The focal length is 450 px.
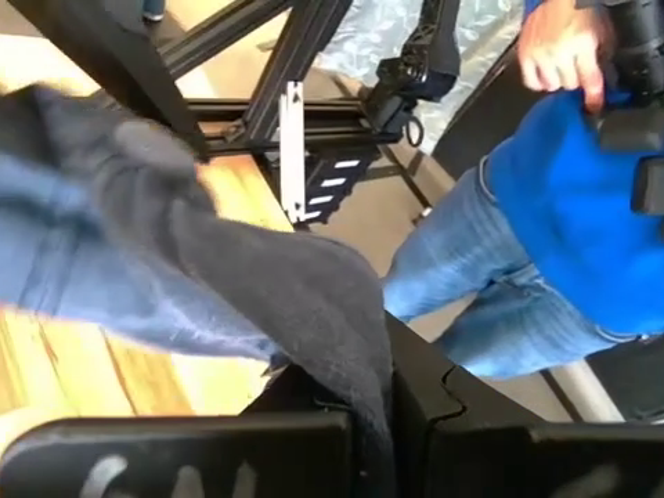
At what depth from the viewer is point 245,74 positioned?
0.611 m

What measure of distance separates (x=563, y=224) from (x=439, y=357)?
656 mm

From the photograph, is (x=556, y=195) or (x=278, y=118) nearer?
(x=278, y=118)

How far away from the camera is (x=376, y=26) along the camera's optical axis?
2218mm

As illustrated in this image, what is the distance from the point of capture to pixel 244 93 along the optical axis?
23.13 inches

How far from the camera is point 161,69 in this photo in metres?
0.126

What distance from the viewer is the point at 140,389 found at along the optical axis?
340 millimetres

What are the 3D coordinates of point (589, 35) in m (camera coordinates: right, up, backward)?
(0.284, 0.235, -0.492)

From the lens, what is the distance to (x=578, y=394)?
194.1cm

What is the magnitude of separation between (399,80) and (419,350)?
0.605 meters

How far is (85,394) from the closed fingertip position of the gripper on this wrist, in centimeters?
29.5

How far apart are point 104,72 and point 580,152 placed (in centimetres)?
62.7

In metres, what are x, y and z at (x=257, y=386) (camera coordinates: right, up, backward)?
(-0.064, -0.120, -0.387)

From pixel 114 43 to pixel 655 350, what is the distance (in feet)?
7.000

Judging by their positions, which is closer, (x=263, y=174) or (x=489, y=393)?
(x=489, y=393)

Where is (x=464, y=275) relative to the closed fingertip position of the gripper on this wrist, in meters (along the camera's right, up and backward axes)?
(0.233, -0.030, -0.714)

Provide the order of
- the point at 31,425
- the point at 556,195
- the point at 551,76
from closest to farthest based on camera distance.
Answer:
the point at 31,425 → the point at 551,76 → the point at 556,195

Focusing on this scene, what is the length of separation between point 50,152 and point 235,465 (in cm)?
10.2

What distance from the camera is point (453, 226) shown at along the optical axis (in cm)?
80.3

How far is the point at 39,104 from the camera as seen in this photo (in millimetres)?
106

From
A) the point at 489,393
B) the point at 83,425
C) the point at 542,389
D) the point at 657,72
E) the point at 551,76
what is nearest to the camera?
the point at 83,425

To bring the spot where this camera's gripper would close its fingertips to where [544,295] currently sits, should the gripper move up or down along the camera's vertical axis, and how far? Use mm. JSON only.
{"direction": "down", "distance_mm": 57}

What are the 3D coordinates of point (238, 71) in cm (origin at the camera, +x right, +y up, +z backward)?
(-12.7, 24.2, -61.1)

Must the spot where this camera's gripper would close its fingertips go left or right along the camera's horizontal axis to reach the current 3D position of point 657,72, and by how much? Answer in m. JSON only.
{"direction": "right", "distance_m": 0.337}

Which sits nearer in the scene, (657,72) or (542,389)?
(657,72)

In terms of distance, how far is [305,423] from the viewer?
0.035 meters

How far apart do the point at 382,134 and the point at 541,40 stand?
0.252 metres
